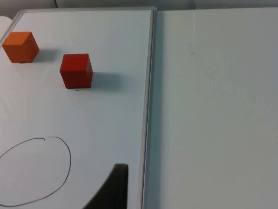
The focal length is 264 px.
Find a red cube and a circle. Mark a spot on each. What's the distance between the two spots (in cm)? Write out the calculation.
Red cube: at (77, 70), depth ≈ 50.4 cm
Circle: at (32, 172), depth ≈ 42.8 cm
Difference across the image ≈ 18.3 cm
Depth difference = 50.4 - 42.8 = 7.6 cm
Straight-line distance = sqrt(difference across the image^2 + depth difference^2) = sqrt(18.3^2 + 7.6^2) = 19.8 cm
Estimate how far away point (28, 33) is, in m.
0.60
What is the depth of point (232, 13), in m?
0.69
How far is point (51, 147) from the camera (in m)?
0.46
